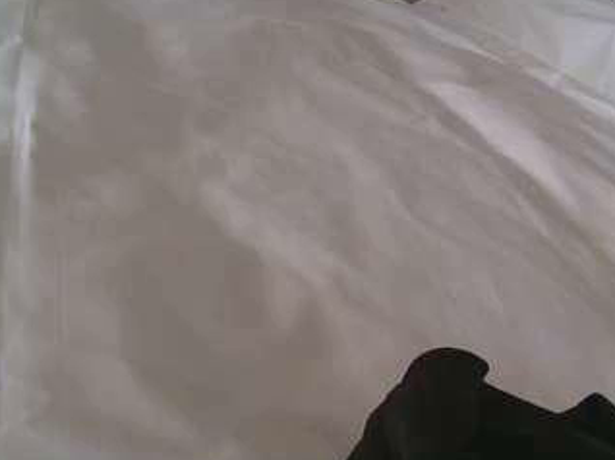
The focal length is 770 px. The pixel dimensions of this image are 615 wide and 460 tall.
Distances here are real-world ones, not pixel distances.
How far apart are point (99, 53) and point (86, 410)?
36.5cm

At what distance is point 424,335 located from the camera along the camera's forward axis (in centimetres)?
34.4

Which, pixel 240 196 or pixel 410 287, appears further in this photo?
pixel 240 196

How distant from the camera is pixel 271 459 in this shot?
9.73 inches

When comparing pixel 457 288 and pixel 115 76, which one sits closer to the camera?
pixel 457 288

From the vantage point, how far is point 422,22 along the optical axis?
3.818 feet

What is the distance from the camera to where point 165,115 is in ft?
1.637

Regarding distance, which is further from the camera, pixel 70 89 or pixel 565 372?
pixel 70 89

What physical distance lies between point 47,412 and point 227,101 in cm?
36.0

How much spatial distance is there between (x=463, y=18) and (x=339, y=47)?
663mm

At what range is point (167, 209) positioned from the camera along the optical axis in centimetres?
38.1

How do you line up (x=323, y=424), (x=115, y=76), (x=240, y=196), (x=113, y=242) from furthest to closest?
1. (x=115, y=76)
2. (x=240, y=196)
3. (x=113, y=242)
4. (x=323, y=424)

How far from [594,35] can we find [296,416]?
97.7 centimetres

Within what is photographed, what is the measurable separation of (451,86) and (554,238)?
0.330m

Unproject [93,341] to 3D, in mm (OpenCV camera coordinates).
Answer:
(-73, 39, 266)

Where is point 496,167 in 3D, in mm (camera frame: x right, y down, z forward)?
(148, -49, 594)

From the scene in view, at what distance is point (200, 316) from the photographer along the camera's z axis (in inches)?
12.10

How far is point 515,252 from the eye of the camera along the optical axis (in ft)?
1.485

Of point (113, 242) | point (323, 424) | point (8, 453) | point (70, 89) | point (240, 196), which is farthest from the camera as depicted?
point (70, 89)

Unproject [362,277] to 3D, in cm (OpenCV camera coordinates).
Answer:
(2.8, 2.4, 37.6)

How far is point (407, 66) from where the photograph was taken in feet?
2.734

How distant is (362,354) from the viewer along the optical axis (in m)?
0.320
